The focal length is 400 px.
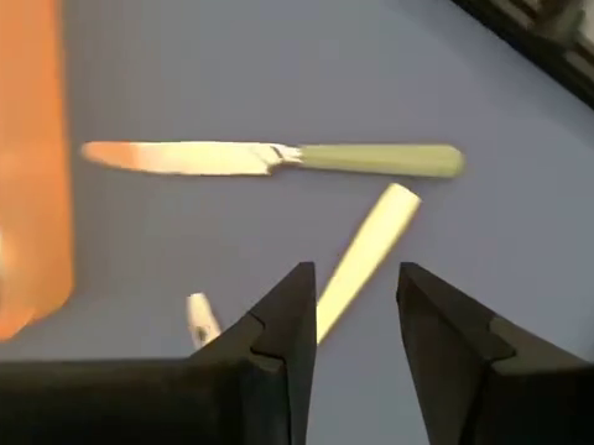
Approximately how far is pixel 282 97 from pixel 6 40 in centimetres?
16.8

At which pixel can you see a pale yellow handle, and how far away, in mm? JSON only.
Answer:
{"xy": [365, 258], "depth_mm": 225}

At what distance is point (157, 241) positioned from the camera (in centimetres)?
23.4

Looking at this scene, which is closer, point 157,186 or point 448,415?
point 448,415

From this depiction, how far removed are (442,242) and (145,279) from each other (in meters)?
0.173

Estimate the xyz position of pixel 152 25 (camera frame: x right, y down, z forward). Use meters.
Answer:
(-0.088, -0.121, 0.247)

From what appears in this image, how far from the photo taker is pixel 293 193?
236mm

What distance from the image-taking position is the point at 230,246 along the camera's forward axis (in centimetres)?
23.3

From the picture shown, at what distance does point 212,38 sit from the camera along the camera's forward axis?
9.66 inches

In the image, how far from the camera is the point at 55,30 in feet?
0.807

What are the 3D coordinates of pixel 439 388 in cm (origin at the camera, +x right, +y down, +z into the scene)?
(2.9, 3.3, 7.8)

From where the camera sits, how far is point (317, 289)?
0.756 feet

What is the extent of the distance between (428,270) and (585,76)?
152 millimetres

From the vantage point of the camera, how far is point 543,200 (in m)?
0.232

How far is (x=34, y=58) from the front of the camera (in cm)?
24.4

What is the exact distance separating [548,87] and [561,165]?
0.050m

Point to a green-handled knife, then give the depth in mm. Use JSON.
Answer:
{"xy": [282, 157], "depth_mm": 236}

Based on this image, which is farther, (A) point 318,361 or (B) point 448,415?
(A) point 318,361
